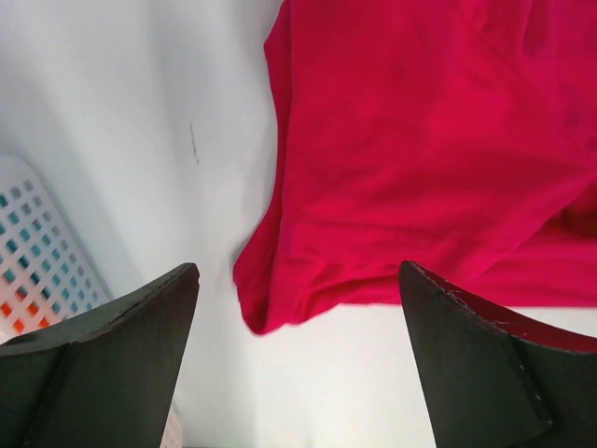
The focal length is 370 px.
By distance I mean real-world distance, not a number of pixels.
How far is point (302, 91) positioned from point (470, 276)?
0.450 feet

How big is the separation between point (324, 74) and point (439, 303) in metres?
0.124

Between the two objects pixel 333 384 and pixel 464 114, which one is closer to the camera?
pixel 464 114

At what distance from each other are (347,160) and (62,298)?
0.608ft

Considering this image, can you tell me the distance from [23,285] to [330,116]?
18.2 centimetres

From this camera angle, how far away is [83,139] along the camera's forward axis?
8.82 inches

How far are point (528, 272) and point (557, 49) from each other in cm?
13.9

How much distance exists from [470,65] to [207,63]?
137 millimetres

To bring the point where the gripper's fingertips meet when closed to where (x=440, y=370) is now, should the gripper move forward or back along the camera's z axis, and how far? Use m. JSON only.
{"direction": "back", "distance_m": 0.043}

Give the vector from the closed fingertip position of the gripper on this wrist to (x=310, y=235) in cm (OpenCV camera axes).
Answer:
(0.7, -1.3, 6.6)

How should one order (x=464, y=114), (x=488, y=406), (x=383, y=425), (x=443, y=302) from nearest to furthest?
(x=488, y=406) < (x=443, y=302) < (x=464, y=114) < (x=383, y=425)

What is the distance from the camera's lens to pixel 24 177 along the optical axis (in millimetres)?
215

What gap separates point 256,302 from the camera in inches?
9.74

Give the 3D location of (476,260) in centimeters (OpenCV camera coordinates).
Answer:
(9.7, 1.9, 20.2)

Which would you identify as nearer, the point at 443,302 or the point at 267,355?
the point at 443,302

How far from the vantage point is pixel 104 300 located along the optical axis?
263 mm

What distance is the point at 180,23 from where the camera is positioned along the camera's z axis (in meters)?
0.193

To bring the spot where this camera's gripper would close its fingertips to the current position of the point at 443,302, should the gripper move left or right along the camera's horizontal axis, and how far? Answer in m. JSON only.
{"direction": "right", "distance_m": 0.042}

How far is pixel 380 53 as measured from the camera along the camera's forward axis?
0.546ft

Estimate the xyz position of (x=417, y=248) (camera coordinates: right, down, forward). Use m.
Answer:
(0.066, 0.012, 0.207)

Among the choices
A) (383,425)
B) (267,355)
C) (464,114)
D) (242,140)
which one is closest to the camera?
(464,114)

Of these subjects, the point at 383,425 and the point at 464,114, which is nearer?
the point at 464,114

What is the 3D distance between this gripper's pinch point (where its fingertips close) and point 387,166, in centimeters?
8.8

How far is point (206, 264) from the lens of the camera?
0.265 metres

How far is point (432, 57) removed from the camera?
168mm

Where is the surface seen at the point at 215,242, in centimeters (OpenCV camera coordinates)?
(-6.1, 1.1, 25.6)

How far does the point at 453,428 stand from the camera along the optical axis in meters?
0.097
